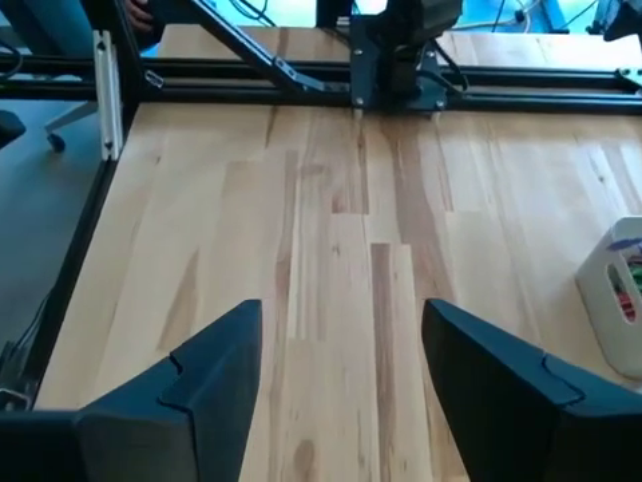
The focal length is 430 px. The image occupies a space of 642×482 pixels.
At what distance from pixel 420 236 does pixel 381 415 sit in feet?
0.664

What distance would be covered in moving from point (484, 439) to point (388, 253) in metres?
0.408

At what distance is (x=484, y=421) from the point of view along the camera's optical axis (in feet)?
0.256

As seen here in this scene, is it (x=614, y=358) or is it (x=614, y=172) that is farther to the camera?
(x=614, y=172)

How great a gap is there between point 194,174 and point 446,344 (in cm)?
49.1

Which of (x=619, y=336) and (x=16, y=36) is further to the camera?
(x=16, y=36)

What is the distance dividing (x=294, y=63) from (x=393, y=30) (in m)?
0.172

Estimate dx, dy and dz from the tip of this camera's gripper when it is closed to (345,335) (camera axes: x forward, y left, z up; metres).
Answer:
(0.321, -0.017, -0.075)

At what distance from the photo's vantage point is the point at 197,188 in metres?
0.525

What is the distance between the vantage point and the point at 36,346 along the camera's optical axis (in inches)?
16.00

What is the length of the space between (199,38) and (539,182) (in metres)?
0.542

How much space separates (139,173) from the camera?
534mm

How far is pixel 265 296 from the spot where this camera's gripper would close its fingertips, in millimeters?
349

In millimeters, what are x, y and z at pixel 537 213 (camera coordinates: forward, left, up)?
(520, -256, 32)

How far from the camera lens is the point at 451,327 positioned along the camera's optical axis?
89 millimetres

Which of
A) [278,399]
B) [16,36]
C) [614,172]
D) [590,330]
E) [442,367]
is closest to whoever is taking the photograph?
[442,367]

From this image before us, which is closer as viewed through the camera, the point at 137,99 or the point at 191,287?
the point at 191,287

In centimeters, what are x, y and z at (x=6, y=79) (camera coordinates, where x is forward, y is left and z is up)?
(59.1, 44.5, 22.7)

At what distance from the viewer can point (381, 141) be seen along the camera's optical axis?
0.575 metres

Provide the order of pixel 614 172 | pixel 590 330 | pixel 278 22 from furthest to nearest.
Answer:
pixel 278 22 → pixel 614 172 → pixel 590 330

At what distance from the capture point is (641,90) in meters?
0.620

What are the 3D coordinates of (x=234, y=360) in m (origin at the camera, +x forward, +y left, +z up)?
(0.077, 0.016, -0.022)

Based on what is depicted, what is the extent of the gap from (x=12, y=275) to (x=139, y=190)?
1.146m

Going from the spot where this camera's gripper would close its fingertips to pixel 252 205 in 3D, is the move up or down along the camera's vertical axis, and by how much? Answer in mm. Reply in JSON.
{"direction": "up", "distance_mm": 60}

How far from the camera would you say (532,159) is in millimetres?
566

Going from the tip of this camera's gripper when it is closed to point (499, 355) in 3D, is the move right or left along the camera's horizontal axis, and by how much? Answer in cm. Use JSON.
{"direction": "right", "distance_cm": 2.3}

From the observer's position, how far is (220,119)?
0.588 m
